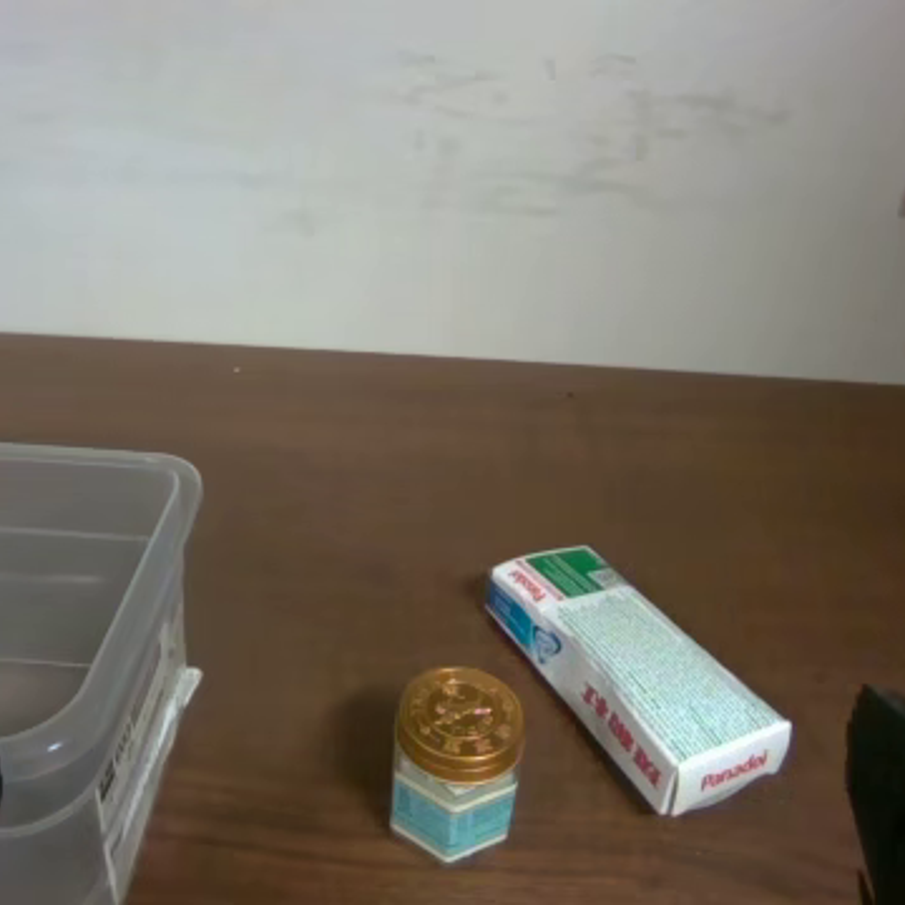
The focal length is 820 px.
Q: What forward advance puts the fingertips level with the small gold-lidded jar at (458, 720), in inches?
A: Roughly 4.8 inches.
Q: How far sideways must you move the gripper to be aligned with the small gold-lidded jar at (458, 720), in inches?
A: Right by 0.8 inches.
